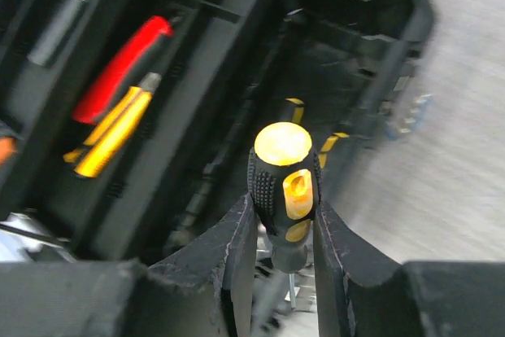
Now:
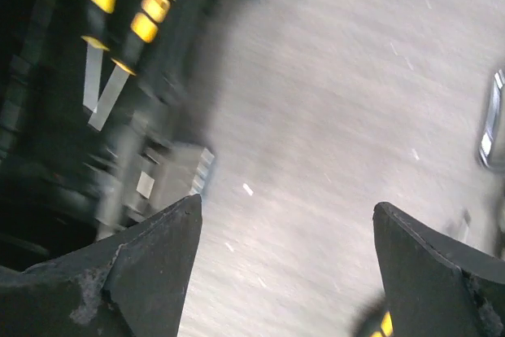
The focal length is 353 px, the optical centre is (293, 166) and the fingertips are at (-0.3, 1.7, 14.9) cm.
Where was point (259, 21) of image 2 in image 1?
[396, 156]
